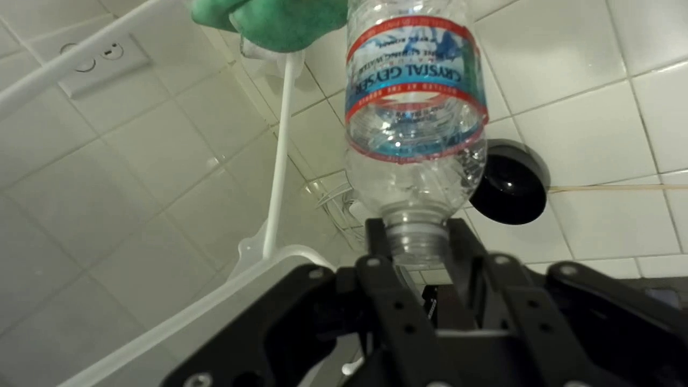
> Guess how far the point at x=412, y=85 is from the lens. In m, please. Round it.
Estimated at 0.16 meters.
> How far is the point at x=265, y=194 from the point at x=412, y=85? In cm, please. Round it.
Straight line: 47 centimeters.
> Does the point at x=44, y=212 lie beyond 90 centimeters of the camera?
Nope
